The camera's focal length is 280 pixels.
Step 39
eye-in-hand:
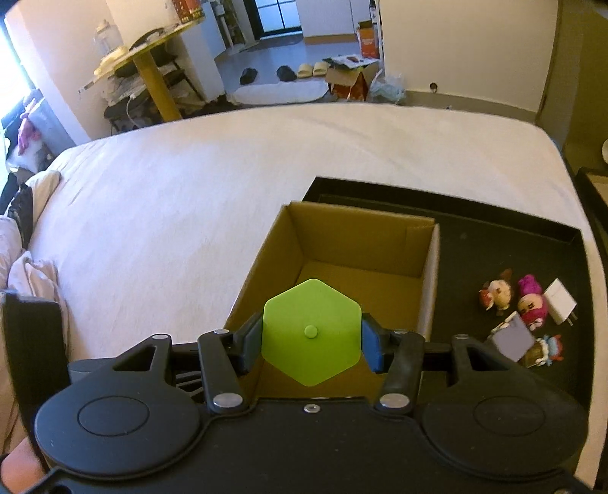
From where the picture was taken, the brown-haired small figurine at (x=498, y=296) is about 0.260 m away.
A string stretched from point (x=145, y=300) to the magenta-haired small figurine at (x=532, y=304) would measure 0.501 m.
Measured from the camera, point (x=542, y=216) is 0.318 m away.
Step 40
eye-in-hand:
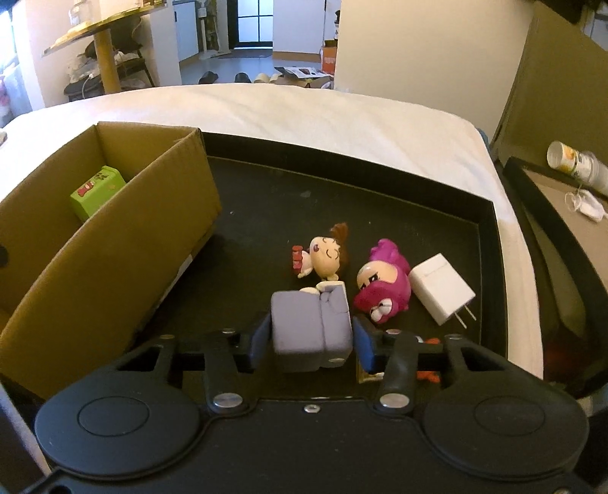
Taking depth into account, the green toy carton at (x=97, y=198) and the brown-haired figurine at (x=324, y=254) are 0.203 m apart.
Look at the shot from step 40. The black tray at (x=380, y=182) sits 0.277 m from the camera.
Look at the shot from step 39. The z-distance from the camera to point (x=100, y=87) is 1.100 m.
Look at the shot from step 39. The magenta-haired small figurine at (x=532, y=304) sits 0.240 m from the camera.
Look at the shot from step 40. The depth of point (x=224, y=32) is 2.299 m.
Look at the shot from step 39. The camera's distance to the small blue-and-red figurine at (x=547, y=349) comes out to 0.216 m.
